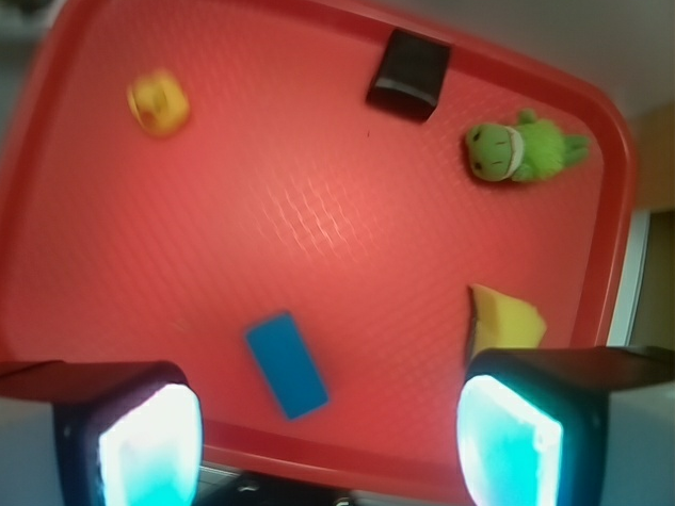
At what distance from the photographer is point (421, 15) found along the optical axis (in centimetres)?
22.5

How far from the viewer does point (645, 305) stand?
0.263 meters

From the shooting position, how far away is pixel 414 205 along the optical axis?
0.778 feet

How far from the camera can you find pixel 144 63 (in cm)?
20.7

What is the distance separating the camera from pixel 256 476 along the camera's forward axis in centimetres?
21.1

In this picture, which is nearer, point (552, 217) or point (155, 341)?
point (155, 341)

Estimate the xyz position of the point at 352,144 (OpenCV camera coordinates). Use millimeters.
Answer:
(10, -71, 230)

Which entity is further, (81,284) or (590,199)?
(590,199)

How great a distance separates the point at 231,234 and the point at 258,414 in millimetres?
116

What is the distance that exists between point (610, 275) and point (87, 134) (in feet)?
1.182

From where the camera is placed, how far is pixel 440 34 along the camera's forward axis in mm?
225

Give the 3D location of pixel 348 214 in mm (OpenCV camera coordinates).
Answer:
(7, -25, 230)

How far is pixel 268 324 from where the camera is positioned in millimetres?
211

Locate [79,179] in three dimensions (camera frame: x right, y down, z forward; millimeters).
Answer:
(-157, -45, 200)

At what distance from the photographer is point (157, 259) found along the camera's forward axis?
0.209m

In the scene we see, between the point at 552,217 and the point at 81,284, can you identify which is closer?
the point at 81,284

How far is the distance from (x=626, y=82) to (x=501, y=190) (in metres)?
0.127

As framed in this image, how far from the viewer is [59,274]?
0.197 m

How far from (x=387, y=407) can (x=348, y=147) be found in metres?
0.174

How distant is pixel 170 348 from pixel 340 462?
0.131m

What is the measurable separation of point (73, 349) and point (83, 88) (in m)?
0.162
